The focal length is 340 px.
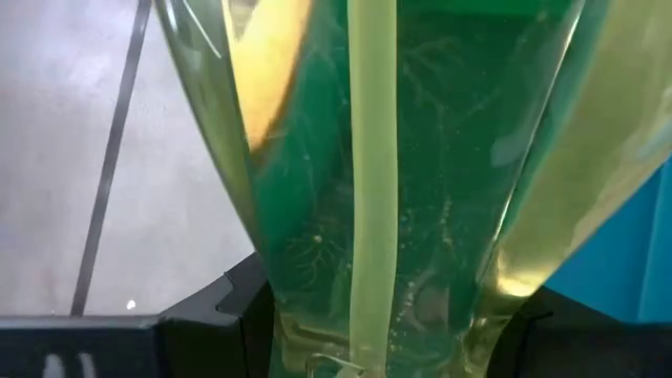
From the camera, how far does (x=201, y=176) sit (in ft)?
4.36

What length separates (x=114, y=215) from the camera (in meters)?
1.45

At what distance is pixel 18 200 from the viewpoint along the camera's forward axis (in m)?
1.64

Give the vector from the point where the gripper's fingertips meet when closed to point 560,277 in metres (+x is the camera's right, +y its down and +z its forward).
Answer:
(0.124, 0.033, 0.094)

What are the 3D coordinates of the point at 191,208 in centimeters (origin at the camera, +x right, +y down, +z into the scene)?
(-57.7, 6.4, 133.3)

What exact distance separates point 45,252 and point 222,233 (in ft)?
3.16

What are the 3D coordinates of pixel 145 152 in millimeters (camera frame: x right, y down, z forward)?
(-812, -166, 1423)

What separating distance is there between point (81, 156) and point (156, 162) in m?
0.44

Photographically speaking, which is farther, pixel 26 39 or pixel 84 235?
pixel 26 39

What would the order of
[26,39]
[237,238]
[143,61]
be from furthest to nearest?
[26,39] > [143,61] > [237,238]

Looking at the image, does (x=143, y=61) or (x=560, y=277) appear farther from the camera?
(x=143, y=61)

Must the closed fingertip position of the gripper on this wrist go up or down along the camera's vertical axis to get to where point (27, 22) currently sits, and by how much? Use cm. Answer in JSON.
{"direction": "up", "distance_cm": 87.2}

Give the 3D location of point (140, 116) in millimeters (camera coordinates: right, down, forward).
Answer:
(-847, -326, 1443)

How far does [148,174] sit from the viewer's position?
1409 mm

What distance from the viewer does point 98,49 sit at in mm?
1543

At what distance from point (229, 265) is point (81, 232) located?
0.78 metres

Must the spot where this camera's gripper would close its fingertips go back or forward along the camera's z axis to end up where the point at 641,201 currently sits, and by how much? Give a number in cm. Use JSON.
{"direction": "forward", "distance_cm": 8.3}

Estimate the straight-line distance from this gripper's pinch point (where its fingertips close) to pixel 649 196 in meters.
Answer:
0.19

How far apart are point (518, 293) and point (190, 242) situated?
141.0 cm

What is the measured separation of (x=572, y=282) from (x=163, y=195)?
4.776 ft

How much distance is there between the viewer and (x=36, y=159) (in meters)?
1.62

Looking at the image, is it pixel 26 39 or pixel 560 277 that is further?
pixel 26 39

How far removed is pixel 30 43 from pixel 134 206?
3.549 feet

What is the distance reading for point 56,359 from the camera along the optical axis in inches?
1.40

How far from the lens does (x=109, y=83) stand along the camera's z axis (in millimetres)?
1509

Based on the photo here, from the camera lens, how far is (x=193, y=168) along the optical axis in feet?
4.40

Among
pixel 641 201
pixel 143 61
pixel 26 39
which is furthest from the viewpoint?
pixel 26 39
